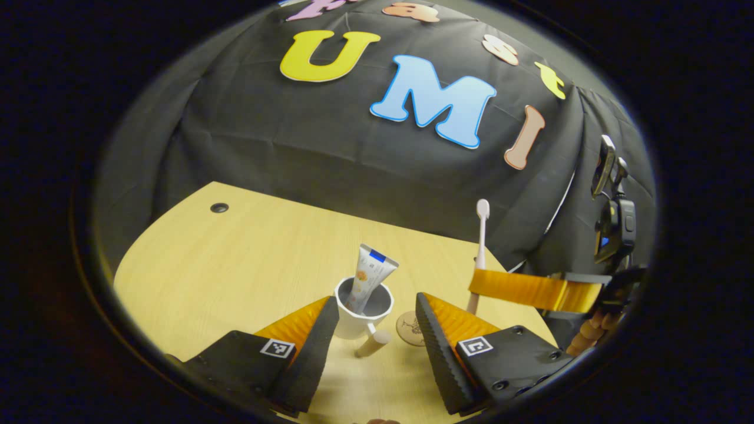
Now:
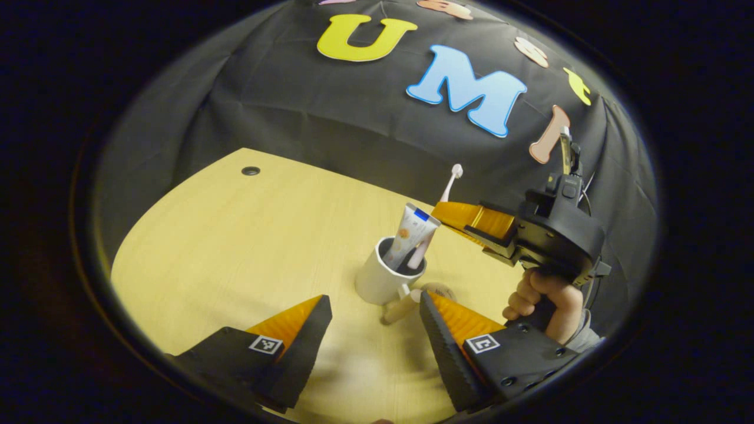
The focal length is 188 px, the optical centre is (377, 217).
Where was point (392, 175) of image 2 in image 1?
[363, 201]
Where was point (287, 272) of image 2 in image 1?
[258, 313]
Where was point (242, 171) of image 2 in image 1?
[212, 208]
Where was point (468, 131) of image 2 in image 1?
[437, 146]
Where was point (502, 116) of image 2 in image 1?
[472, 125]
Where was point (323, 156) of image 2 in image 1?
[291, 187]
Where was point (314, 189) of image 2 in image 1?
[283, 222]
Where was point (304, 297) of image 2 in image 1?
hidden
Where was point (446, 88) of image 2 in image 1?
[411, 102]
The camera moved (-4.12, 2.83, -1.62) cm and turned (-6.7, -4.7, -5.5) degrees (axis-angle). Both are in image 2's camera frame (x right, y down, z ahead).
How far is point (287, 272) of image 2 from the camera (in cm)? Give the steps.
Match in image 1: (258, 313)
Lens distortion: too large to triangulate
Estimated depth ≈ 27.6 cm
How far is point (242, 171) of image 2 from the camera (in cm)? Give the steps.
Match in image 1: (212, 208)
Lens distortion: too large to triangulate
Estimated depth ≈ 45.2 cm
